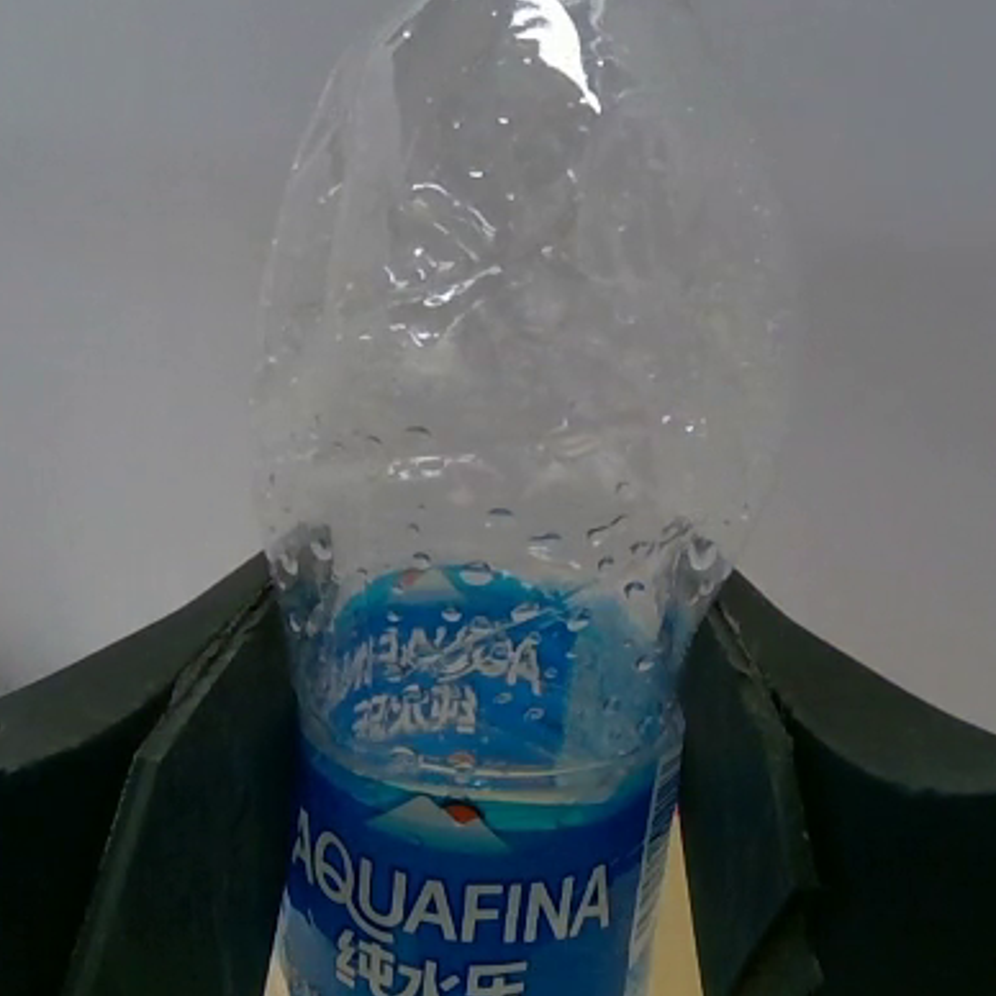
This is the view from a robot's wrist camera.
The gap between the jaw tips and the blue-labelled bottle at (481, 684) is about 5 cm.
